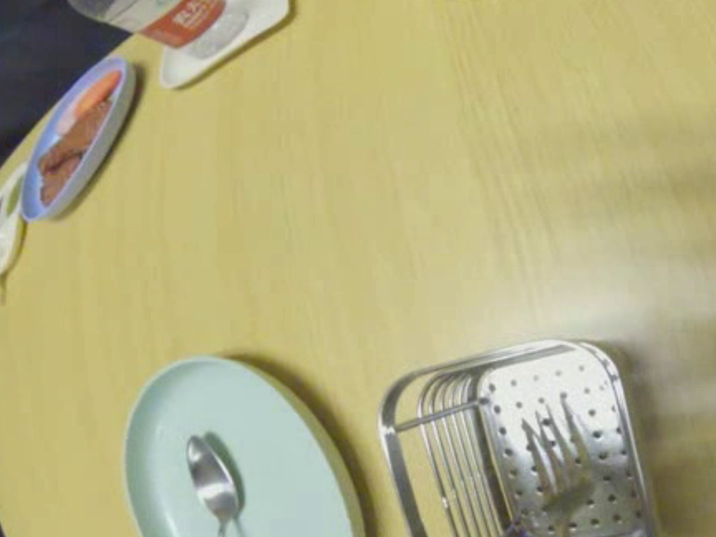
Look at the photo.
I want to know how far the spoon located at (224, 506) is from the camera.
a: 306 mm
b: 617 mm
a
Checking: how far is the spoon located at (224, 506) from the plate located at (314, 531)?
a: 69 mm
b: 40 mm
a
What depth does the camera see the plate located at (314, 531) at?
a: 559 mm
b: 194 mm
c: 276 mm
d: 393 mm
c
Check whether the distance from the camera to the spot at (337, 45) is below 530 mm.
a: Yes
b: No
a
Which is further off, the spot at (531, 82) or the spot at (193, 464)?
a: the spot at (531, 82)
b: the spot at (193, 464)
b
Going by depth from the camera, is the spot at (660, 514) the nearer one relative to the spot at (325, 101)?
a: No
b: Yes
b
